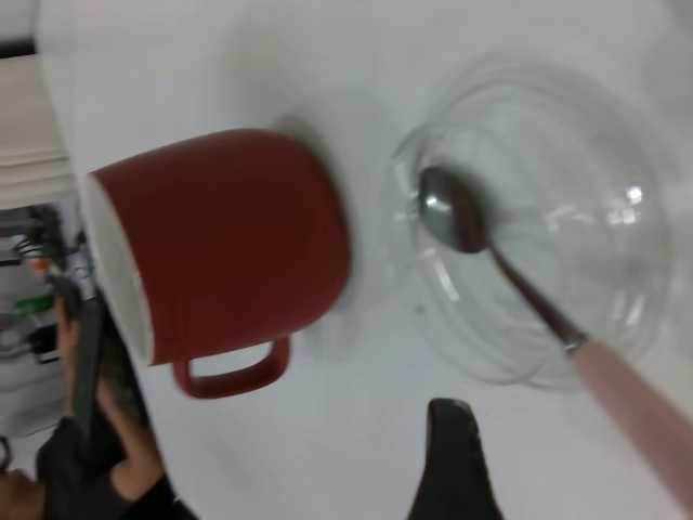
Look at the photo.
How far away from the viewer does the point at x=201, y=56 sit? about 0.349 meters
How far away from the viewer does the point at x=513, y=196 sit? about 0.185 meters
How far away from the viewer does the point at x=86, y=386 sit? about 1.263 meters
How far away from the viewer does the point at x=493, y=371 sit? about 0.216 meters
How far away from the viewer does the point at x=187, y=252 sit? about 0.230 meters
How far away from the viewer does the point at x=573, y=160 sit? about 0.165 meters
